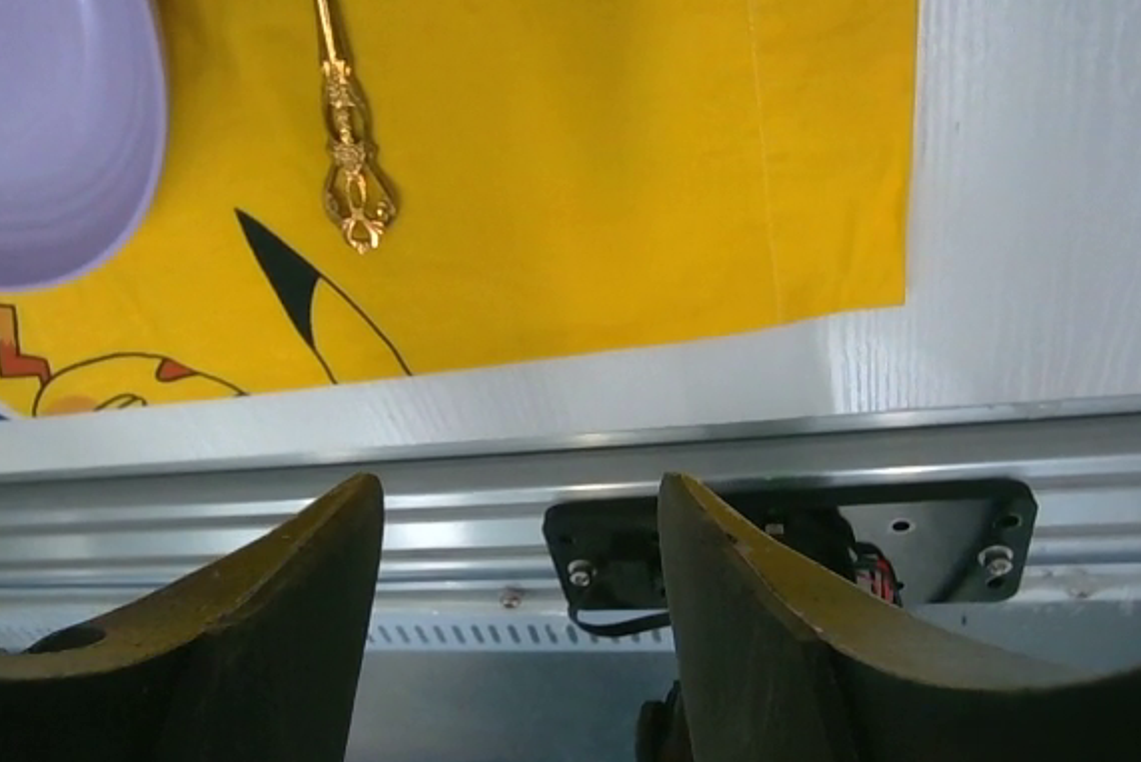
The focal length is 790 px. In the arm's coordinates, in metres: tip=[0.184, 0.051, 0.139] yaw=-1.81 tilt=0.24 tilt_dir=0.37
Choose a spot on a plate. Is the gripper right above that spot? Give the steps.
Plate: pixel (32, 107)
Where the gripper would land: (579, 191)
Offset right in the picture ~ -0.178 m
Offset up in the picture ~ 0.018 m
Picture right, in the arm's axes = (cos(yaw), sin(yaw)) = (cos(-1.81), sin(-1.81)) = (-0.237, -0.972)
Picture up, in the arm's axes = (-sin(yaw), cos(yaw)) = (0.972, -0.237)
Move = offset right * picture right + offset up * picture up = -0.178 * (-0.237, -0.972) + 0.018 * (0.972, -0.237) = (0.060, 0.169) m
Goal = tip + move = (0.184, 0.051) + (0.060, 0.169) = (0.244, 0.220) m
Distance to move = sqrt(0.060**2 + 0.169**2) = 0.179 m
Lined up (within 0.02 m)? 0.179 >= 0.02, so no
